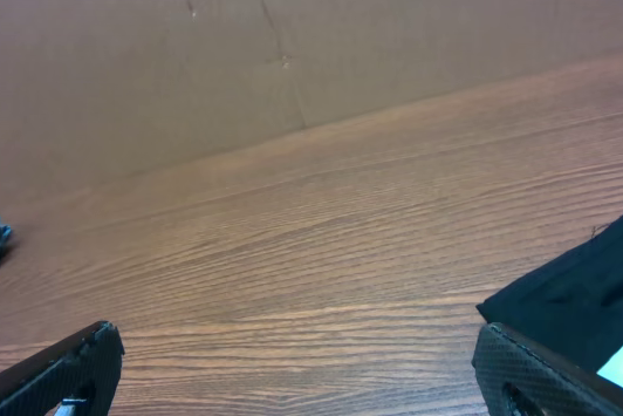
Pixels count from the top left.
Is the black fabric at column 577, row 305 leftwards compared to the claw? No.
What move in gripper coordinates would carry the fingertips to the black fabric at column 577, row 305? Right 7.1 in, then down 3.5 in, then forward 4.8 in.
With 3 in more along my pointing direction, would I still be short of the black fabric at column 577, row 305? Yes.
